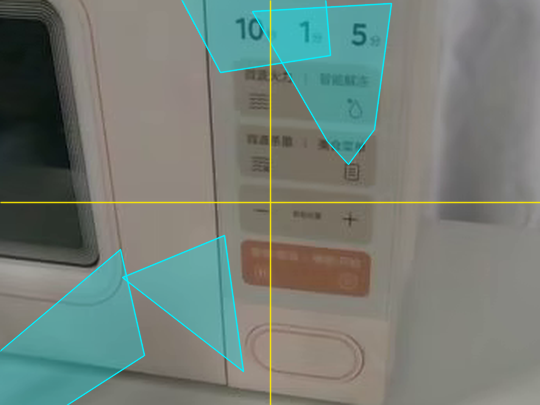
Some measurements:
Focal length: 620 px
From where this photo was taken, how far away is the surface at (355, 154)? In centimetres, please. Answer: 24.9cm
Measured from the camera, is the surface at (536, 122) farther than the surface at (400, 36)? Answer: Yes
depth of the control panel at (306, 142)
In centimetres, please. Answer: 25.2cm
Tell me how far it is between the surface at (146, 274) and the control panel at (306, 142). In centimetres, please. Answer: 10.7cm
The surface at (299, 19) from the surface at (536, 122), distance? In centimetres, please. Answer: 41.0cm
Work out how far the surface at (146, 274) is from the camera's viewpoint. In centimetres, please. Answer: 30.1cm
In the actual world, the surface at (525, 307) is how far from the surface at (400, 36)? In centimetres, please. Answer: 24.6cm
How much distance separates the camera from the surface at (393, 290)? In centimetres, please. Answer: 27.1cm
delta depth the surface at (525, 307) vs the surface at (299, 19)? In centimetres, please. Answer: 16.1cm
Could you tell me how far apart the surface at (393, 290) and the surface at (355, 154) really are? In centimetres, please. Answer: 6.6cm
